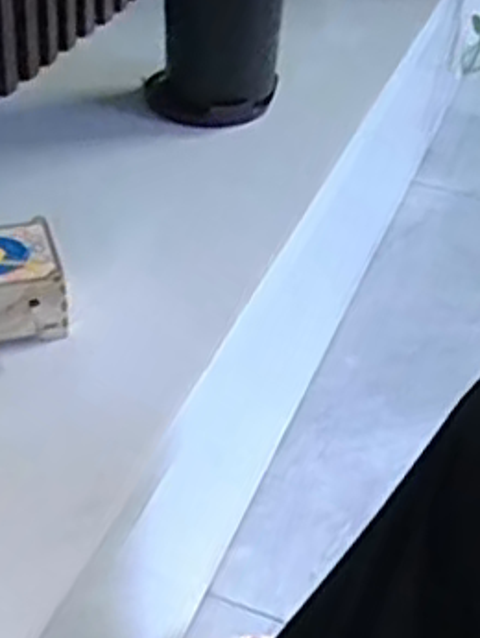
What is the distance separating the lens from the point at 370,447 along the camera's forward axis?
3.557 ft

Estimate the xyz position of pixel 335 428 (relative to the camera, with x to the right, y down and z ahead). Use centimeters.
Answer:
(9.8, 11.3, 108.3)

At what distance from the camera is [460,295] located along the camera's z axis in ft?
4.256

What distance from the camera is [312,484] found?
3.406 feet

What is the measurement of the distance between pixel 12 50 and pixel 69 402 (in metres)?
0.464

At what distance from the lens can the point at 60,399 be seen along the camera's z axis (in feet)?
2.144

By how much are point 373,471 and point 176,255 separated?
312 mm

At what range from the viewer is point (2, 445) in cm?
61.2

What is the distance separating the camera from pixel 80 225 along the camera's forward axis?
42.11 inches

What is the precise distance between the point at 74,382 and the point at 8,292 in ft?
0.238

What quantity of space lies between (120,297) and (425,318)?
0.368 metres

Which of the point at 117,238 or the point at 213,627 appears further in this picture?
the point at 117,238

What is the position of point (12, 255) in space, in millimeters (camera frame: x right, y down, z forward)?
(-151, -42, 683)

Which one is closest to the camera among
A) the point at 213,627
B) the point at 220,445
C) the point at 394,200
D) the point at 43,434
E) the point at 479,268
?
the point at 43,434

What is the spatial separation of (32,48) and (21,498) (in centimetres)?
57.8

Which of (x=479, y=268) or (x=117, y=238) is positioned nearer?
(x=117, y=238)

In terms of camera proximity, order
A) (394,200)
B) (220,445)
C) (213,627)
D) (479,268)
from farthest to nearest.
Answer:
1. (394,200)
2. (479,268)
3. (220,445)
4. (213,627)

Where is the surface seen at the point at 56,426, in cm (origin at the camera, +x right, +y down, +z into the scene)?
(-11.3, 6.6, 63.2)

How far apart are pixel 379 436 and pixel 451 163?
0.655 m

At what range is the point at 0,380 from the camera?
2.161ft

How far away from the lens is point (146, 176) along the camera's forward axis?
1.077 m

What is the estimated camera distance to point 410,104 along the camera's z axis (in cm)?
160.9

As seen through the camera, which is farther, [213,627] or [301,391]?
[301,391]
